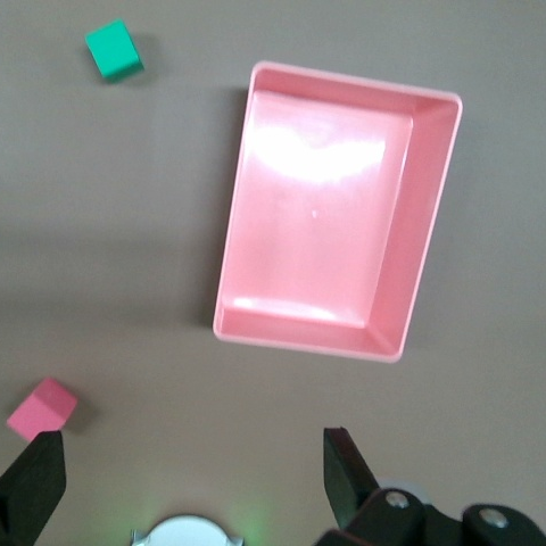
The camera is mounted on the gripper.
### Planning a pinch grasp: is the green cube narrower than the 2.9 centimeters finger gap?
no

